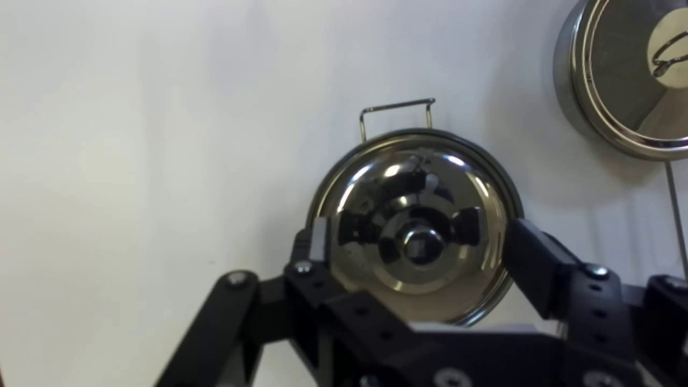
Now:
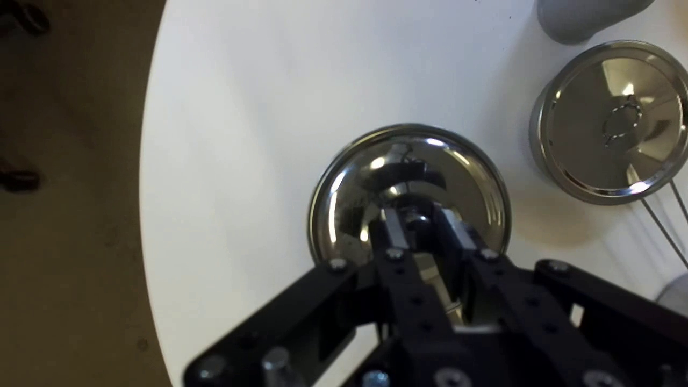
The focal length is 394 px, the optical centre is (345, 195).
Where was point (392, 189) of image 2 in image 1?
moved
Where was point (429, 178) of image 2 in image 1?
moved
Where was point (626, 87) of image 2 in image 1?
out of view
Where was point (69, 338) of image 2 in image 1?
out of view
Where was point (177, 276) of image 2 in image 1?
[30, 54]
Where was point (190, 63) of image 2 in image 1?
out of view
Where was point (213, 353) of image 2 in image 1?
on the gripper
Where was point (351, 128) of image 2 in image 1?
out of view
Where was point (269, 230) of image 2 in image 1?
[177, 37]
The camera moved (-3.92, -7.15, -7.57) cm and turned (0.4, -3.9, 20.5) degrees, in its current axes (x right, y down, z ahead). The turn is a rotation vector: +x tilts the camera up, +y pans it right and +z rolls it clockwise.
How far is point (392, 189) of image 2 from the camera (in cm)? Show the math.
Match in image 1: it moved, so can't triangulate
Depth: about 18.0 cm
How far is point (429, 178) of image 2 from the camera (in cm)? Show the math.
Match in image 1: it moved, so can't triangulate
Depth: about 18.1 cm
